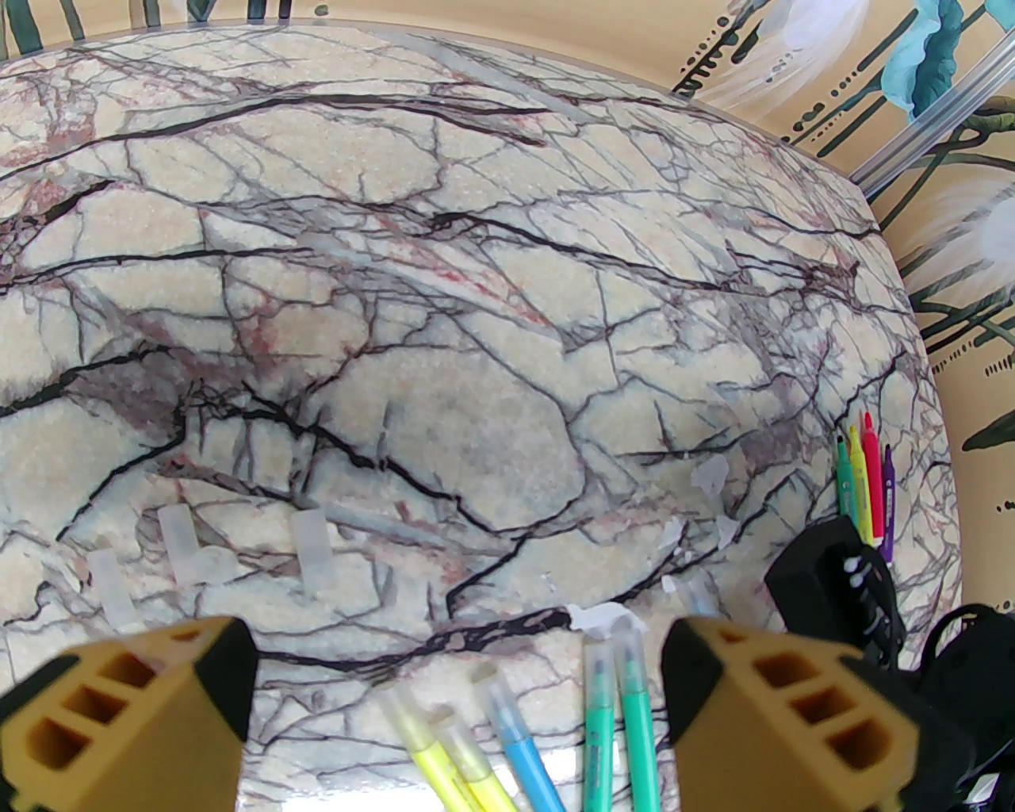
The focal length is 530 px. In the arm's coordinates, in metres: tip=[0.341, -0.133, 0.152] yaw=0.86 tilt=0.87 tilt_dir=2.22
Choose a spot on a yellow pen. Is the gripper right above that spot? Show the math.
Yellow pen: at (407, 717)
Where the gripper would land: (356, 605)
Error right in the picture ~ 0.021 m
Error up in the picture ~ -0.053 m
Picture right, in the arm's axes = (cos(yaw), sin(yaw)) = (cos(0.86), sin(0.86)) = (0.652, 0.758)
Picture up, in the arm's axes = (-sin(yaw), cos(yaw)) = (-0.758, 0.652)
Move = error right * picture right + error up * picture up = 0.021 * (0.652, 0.758) + (-0.053) * (-0.758, 0.652) = (0.054, -0.019) m
Goal = tip + move = (0.341, -0.133) + (0.054, -0.019) = (0.395, -0.152) m
Distance to move = sqrt(0.054**2 + (-0.019)**2) = 0.057 m
Lined up (within 0.02 m)? 0.057 >= 0.02, so no
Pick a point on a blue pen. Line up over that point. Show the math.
Blue pen: at (509, 725)
Where the gripper would land: (356, 605)
Error right in the picture ~ 0.069 m
Error up in the picture ~ -0.062 m
Picture right, in the arm's axes = (cos(yaw), sin(yaw)) = (cos(0.86), sin(0.86)) = (0.652, 0.758)
Picture up, in the arm's axes = (-sin(yaw), cos(yaw)) = (-0.758, 0.652)
Move = error right * picture right + error up * picture up = 0.069 * (0.652, 0.758) + (-0.062) * (-0.758, 0.652) = (0.092, 0.012) m
Goal = tip + move = (0.341, -0.133) + (0.092, 0.012) = (0.433, -0.121) m
Distance to move = sqrt(0.092**2 + 0.012**2) = 0.093 m
Lined up before moving (within 0.02 m)? 0.093 >= 0.02, so no
